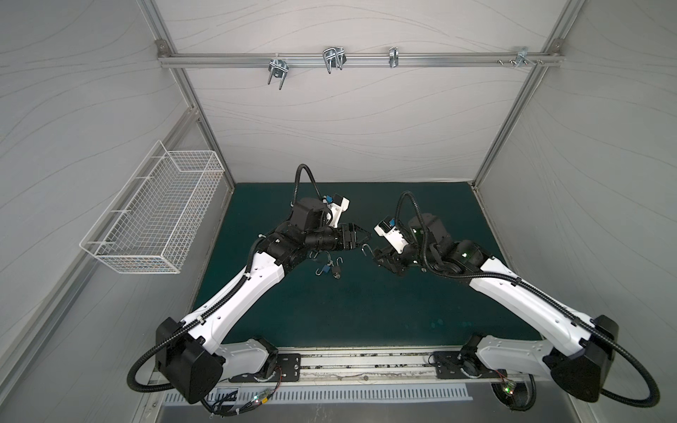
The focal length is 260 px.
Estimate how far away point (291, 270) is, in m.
0.551
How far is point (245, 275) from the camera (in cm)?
47.7
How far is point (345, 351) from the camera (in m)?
0.790
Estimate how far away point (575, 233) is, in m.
0.754
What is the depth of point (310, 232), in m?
0.564
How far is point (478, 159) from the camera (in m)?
1.177
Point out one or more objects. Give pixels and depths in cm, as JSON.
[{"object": "aluminium base rail", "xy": [387, 366], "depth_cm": 77.0}, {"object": "dark padlock", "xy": [336, 274], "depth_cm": 94.2}]
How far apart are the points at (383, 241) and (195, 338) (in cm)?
43.2
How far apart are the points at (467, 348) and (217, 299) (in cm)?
62.4
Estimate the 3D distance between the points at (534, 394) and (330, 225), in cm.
72.4
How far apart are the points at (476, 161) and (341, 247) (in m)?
0.891
